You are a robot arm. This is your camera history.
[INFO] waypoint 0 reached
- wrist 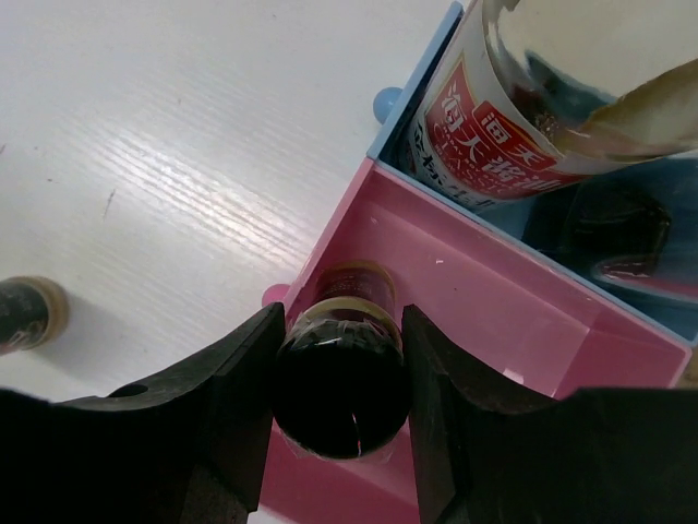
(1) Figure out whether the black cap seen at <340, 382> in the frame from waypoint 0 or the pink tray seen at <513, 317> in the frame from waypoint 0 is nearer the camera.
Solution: black cap
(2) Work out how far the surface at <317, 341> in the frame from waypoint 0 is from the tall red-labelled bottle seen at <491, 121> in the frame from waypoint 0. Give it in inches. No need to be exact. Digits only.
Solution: 3
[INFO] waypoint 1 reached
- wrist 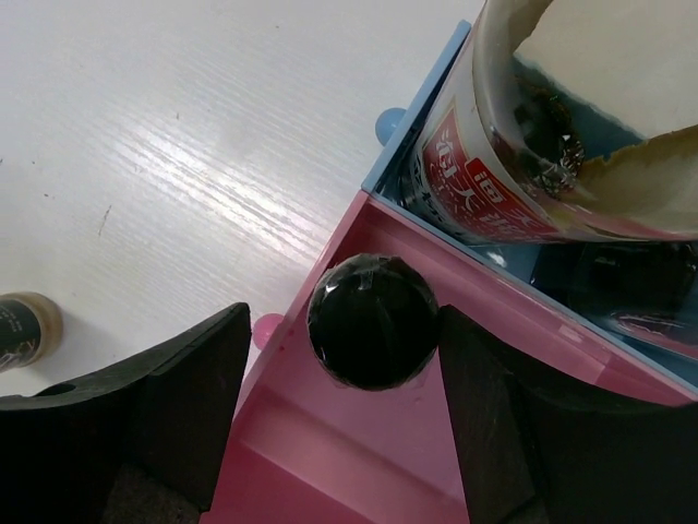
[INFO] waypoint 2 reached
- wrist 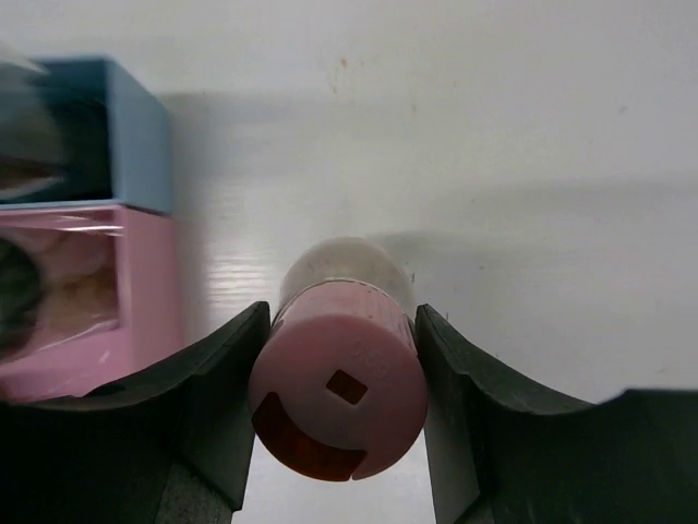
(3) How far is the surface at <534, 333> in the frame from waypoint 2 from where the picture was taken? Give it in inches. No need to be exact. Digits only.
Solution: 12
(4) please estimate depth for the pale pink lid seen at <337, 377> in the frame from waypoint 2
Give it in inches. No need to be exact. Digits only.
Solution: 4
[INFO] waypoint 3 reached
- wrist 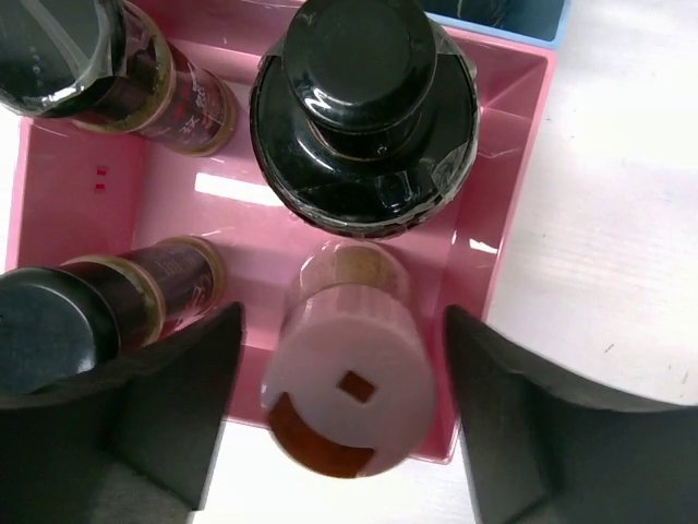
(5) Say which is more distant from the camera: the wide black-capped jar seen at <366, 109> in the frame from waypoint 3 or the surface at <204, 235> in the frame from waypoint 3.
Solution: surface at <204, 235> in the frame from waypoint 3
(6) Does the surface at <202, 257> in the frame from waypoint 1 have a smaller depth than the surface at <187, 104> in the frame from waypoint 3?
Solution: No.
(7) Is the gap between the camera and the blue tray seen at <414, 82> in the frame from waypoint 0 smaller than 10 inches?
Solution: Yes.
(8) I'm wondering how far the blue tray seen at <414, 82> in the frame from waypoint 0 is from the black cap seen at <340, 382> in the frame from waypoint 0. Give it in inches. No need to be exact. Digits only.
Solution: 5
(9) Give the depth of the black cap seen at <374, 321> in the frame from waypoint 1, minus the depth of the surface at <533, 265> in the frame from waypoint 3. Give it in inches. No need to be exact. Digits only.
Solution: -4
